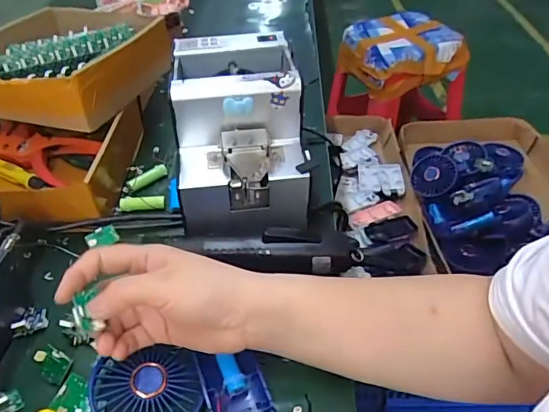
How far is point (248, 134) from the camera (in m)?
0.42
